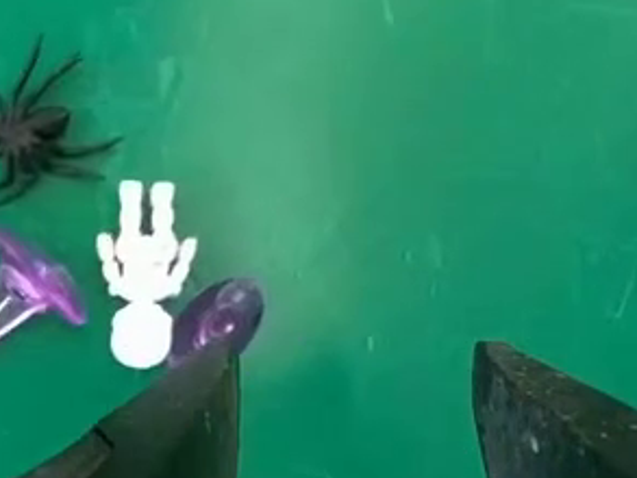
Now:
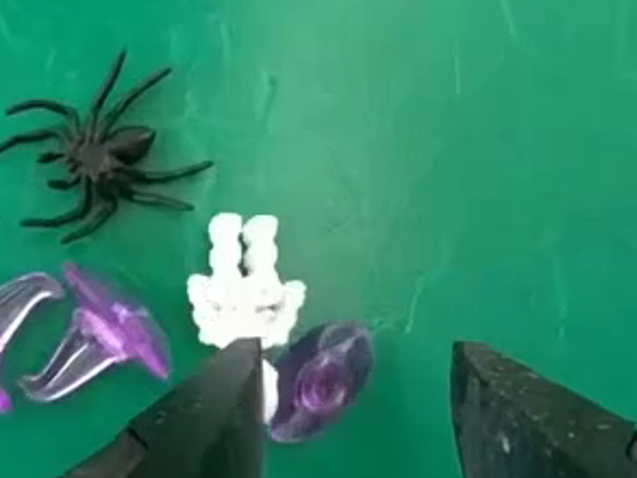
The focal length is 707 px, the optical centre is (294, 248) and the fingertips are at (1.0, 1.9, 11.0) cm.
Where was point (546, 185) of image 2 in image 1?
[421, 156]
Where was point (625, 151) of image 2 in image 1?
[489, 126]
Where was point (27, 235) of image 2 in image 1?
out of view
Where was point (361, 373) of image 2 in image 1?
[254, 320]
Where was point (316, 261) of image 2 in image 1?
[212, 223]
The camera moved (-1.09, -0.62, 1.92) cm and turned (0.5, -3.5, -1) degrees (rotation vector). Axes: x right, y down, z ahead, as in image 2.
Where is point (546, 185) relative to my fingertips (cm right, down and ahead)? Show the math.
Match in image 1: (421, 156)
Lens distortion: small
Corrected for the turn = (421, 156) rotated by (-0.5, 3.5, 1) degrees = (468, 164)
Parallax in x = 468 - 546 = -78 px
Pixels from centre = 468 - 294 = 174 px
Depth = (focal length * move right - pixels from centre * move ahead) / parallax = (707 * (-1.09) - 174 * 1.92) / (-78) = (-770.63 - 334.08) / (-78) = -1104.71 / (-78) = 14.2 cm
Right of the camera = (x - centre x) * depth / focal length = (546 - 294) * 14.2 / 707 = 5.1 cm
Down from the camera = (y - centre y) * depth / focal length = (185 - 248) * 14.2 / 707 = -1.3 cm
Offset = (right, down, depth) - fingertips = (5.1, -1.3, 14.2) - (1.0, 1.9, 11.0) = (4.1, -3.2, 3.2) cm
If I closed now, would that point be between the fingertips? no
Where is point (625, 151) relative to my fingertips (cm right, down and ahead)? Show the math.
Match in image 1: (489, 126)
Lens distortion: small
Corrected for the turn = (489, 126) rotated by (-0.5, 3.5, 1) degrees = (538, 134)
Parallax in x = 538 - 625 = -87 px
Pixels from centre = 538 - 294 = 244 px
Depth = (focal length * move right - pixels from centre * move ahead) / parallax = (707 * (-1.09) - 244 * 1.92) / (-87) = (-770.63 - 468.48) / (-87) = -1239.11 / (-87) = 14.2 cm
Right of the camera = (x - centre x) * depth / focal length = (625 - 294) * 14.2 / 707 = 6.6 cm
Down from the camera = (y - centre y) * depth / focal length = (151 - 248) * 14.2 / 707 = -1.9 cm
Offset = (right, down, depth) - fingertips = (6.6, -1.9, 14.2) - (1.0, 1.9, 11.0) = (5.6, -3.8, 3.2) cm
If I closed now, would that point be between the fingertips? no
